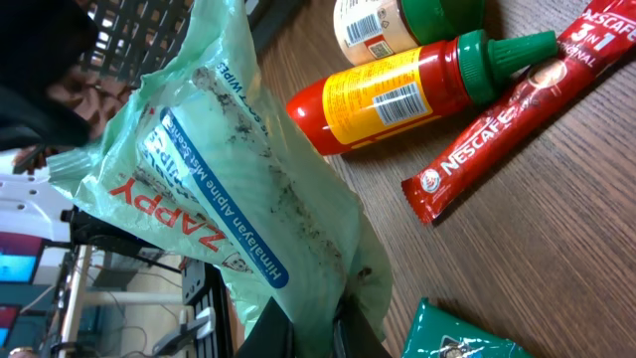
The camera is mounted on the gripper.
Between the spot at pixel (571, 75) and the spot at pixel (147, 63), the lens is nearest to the spot at pixel (571, 75).
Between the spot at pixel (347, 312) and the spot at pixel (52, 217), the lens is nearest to the spot at pixel (347, 312).
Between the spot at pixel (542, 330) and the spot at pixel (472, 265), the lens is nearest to the spot at pixel (542, 330).
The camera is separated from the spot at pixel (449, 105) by 19.1 centimetres.
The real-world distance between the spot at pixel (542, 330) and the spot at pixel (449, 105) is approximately 12.5 centimetres.
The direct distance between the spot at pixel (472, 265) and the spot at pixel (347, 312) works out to 14.0 centimetres.
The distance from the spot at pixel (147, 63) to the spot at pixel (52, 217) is 24.5 centimetres.
